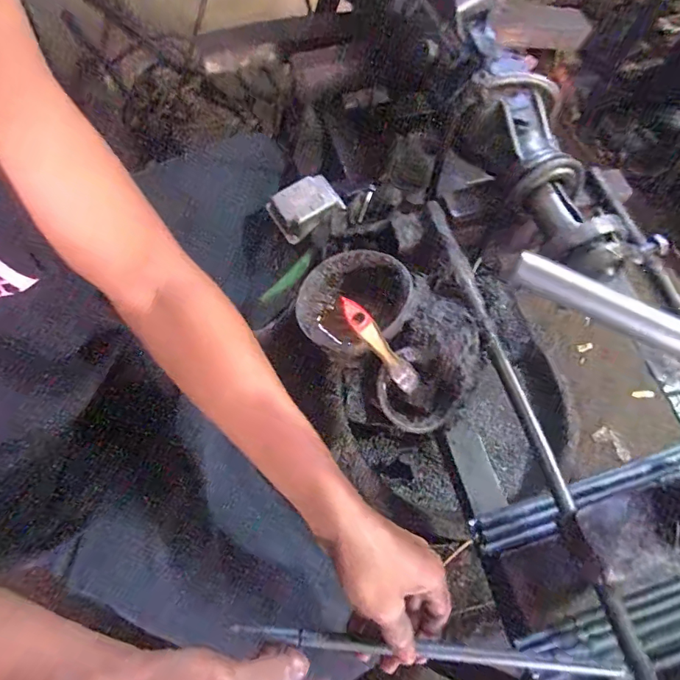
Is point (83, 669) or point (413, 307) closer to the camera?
point (83, 669)

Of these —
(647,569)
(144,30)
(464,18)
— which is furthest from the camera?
(144,30)

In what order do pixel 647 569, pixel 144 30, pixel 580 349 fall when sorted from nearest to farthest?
pixel 647 569 → pixel 580 349 → pixel 144 30

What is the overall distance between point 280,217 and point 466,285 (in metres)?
0.25

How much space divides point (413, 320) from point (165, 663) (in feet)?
1.16

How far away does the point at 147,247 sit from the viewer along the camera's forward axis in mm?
322

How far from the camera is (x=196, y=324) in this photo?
1.111 ft

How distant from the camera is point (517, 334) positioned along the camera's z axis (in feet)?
1.88

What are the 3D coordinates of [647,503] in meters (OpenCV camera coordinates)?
(0.252, 0.133, 0.365)

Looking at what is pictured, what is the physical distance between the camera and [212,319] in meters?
0.35

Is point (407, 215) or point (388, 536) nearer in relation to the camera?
point (388, 536)

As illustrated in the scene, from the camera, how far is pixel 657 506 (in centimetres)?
35.9

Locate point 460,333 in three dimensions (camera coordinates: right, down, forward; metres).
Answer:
(0.122, -0.007, 0.453)

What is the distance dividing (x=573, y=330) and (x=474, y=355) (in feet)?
2.89

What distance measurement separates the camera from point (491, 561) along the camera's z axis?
1.499 feet

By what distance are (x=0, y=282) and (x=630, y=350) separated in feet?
4.17

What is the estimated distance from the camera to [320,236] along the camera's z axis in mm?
553

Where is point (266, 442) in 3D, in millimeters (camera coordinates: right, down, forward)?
(-56, 78, 340)

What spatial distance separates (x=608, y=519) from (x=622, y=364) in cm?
92.8

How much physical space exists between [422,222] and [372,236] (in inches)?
2.36

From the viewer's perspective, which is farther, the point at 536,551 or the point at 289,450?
the point at 536,551

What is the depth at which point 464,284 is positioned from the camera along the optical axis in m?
0.46

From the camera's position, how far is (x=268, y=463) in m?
0.35
